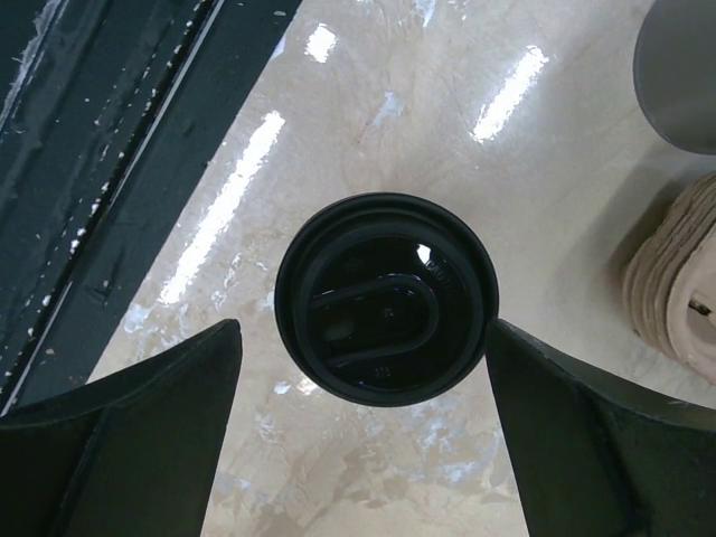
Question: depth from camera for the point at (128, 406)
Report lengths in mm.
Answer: 78 mm

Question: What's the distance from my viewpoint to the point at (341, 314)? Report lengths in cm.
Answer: 16.2 cm

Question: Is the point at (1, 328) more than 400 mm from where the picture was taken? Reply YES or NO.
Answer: NO

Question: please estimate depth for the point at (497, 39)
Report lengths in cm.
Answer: 24.0 cm

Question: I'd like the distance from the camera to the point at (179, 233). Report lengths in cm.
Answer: 26.2 cm

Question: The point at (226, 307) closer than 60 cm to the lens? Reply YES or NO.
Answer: YES

